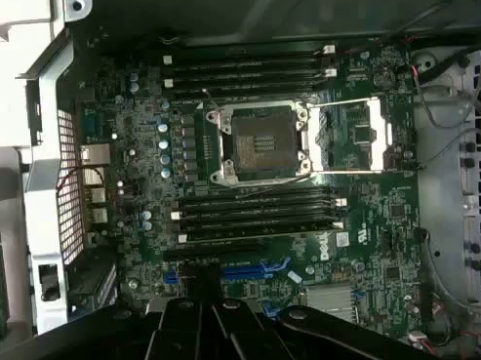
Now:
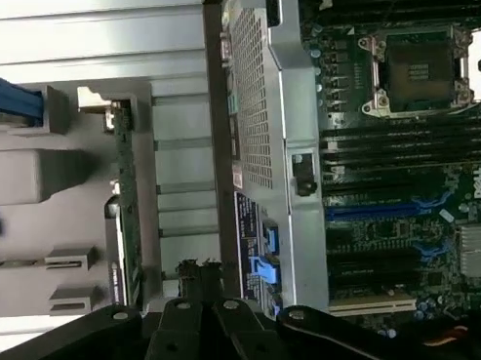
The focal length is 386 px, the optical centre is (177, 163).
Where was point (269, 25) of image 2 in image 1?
[33, 144]
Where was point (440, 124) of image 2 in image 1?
[285, 192]
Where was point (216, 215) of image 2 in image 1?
hidden
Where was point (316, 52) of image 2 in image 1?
[164, 126]
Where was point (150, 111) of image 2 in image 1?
[18, 178]
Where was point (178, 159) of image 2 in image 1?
hidden
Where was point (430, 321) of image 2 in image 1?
out of view
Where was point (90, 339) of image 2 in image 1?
on the gripper
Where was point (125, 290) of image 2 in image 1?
out of view
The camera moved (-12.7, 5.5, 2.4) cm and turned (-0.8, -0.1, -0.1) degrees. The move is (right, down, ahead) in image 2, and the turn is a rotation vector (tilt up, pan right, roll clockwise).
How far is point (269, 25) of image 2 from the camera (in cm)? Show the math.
Match in image 1: (33, 144)
Lens distortion: small
With the camera's turn undone = (33, 144) rotated by (0.8, 0.1, 0.1) degrees = (34, 138)
Parallax in x = 34 - 269 = -235 px
Pixels from centre = 34 - 177 = -143 px
Depth = (focal length * move right - pixels from centre * move ahead) / parallax = (386 * (-12.7) - (-143) * 2.4) / (-235) = (-4902.2 - (-343.2)) / (-235) = -4559 / (-235) = 19.4 cm
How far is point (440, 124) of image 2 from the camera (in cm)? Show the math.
Match in image 1: (285, 192)
Lens distortion: small
With the camera's turn undone = (285, 192) rotated by (0.8, 0.1, 0.1) degrees = (286, 187)
Parallax in x = 286 - 440 = -154 px
Pixels from centre = 286 - 177 = 109 px
Depth = (focal length * move right - pixels from centre * move ahead) / parallax = (386 * (-12.7) - 109 * 2.4) / (-154) = (-4902.2 - 261.6) / (-154) = -5163.8 / (-154) = 33.5 cm
